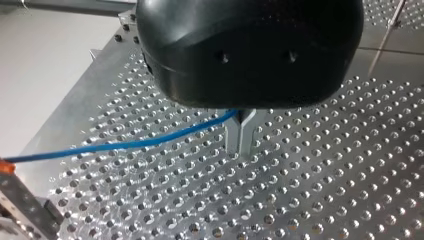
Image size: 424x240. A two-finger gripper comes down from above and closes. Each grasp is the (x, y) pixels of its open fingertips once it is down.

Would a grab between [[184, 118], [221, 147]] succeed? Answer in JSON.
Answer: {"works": true}

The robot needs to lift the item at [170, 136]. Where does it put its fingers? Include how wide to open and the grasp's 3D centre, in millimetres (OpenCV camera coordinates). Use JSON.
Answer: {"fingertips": [[168, 121], [173, 159]], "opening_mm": 53, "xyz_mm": [-47, 10, 316]}

